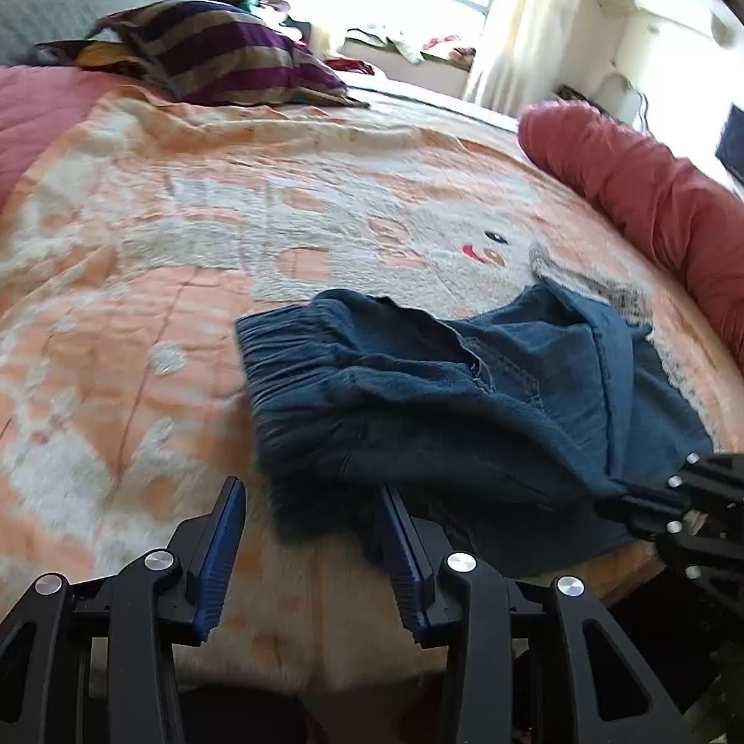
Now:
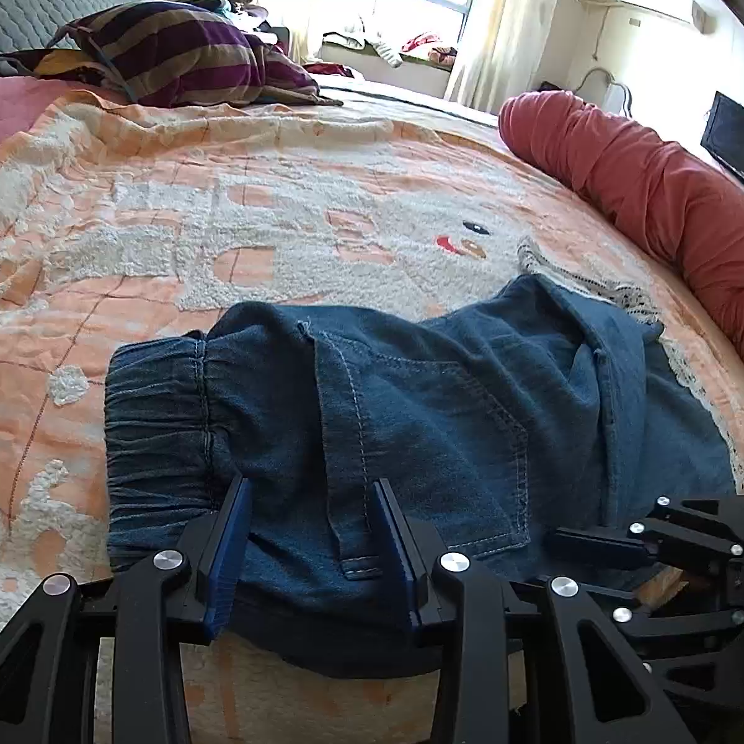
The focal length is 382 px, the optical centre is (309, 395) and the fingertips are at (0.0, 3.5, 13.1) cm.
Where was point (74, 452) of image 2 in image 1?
[181, 411]
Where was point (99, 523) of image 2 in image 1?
[209, 467]
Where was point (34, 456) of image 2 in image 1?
[142, 416]
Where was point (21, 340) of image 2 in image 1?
[112, 318]
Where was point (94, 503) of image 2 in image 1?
[203, 451]
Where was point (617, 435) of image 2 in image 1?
[609, 421]
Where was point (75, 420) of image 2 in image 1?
[178, 386]
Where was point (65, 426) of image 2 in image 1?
[170, 391]
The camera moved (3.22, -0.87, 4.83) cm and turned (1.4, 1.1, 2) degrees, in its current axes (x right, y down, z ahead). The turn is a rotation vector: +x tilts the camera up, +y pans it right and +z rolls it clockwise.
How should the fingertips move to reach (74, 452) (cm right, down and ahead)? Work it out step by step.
In image 1: (181, 411)
Lens distortion: too large to triangulate
Estimated depth ~ 14.3 cm
Right of the camera ~ -10.3 cm
Down from the camera ~ 2.5 cm
From the fingertips = (right, down, depth) - fingertips = (-10.3, 2.5, 14.3) - (0.0, 3.5, 13.1) = (-10.3, -1.0, 1.2) cm
Between the fingers? no
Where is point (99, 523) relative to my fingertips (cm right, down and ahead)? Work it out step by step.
In image 1: (209, 467)
Lens distortion: too large to triangulate
Estimated depth ~ 12.6 cm
Right of the camera ~ -8.2 cm
Down from the camera ~ 5.0 cm
From the fingertips = (right, down, depth) - fingertips = (-8.2, 5.0, 12.6) - (0.0, 3.5, 13.1) = (-8.2, 1.5, -0.5) cm
Between the fingers? no
